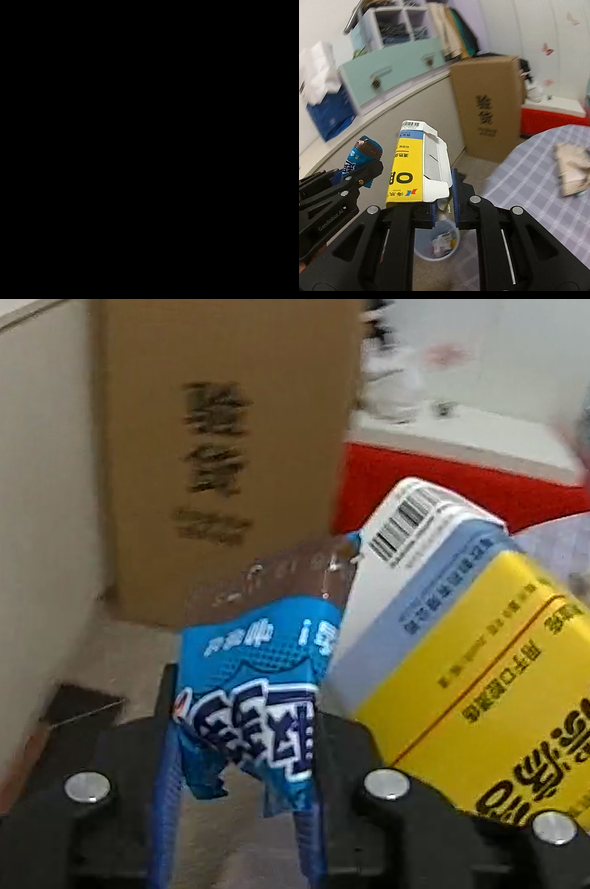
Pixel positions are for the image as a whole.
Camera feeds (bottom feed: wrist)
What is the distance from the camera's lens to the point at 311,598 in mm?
97

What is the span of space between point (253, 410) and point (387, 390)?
1.857ft

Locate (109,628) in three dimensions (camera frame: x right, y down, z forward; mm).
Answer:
(-427, 85, 1240)

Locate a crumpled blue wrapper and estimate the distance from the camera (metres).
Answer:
(252, 711), 0.090 metres

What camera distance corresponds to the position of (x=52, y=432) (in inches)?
31.84

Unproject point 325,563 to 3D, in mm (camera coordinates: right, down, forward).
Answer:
(6, -5, 100)

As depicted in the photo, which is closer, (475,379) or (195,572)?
(195,572)

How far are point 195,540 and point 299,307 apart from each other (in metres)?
0.508

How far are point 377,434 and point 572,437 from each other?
2.439 feet

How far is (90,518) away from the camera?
104.4 cm

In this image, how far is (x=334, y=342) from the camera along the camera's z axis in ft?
2.670

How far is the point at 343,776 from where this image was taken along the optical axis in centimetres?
8.5

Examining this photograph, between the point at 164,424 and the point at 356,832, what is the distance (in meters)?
0.956

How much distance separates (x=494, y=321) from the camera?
139.0cm

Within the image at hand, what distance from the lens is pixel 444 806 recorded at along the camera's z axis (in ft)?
0.254

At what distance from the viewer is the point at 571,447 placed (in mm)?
1587

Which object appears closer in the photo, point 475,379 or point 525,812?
point 525,812

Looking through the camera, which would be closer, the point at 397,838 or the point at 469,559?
the point at 397,838
